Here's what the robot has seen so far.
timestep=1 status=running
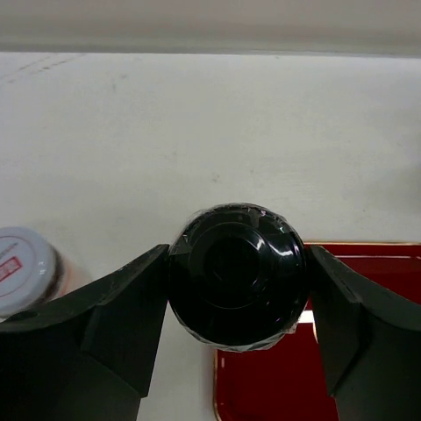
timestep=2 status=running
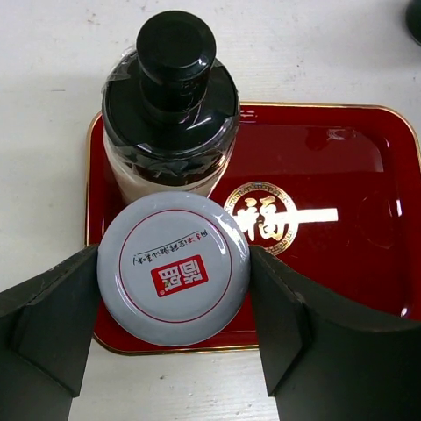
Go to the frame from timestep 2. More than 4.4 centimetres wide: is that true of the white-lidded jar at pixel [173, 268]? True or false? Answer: True
